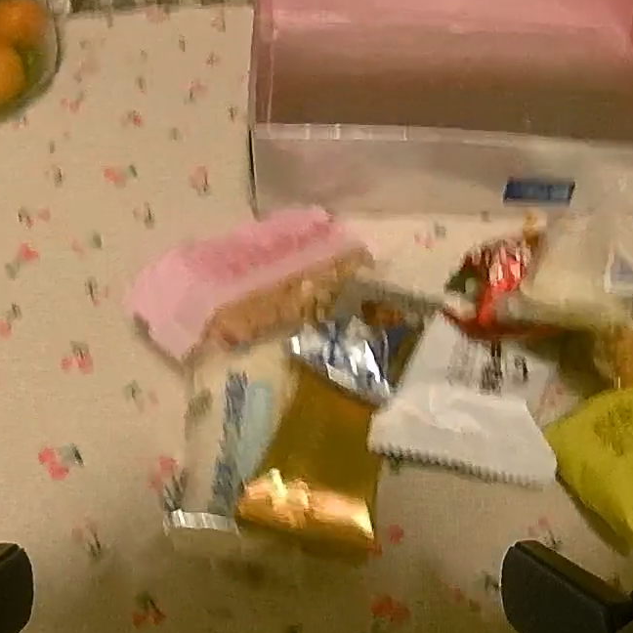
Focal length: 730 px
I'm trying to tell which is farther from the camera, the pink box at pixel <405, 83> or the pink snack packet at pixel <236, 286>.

the pink box

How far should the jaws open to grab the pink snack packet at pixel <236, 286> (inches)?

It's about 1.7 in across.

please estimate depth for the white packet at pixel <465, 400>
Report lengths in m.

Close to 0.233 m.

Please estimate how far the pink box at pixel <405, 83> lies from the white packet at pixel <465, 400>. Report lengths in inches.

roughly 8.7 in

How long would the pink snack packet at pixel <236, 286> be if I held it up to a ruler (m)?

around 0.091 m

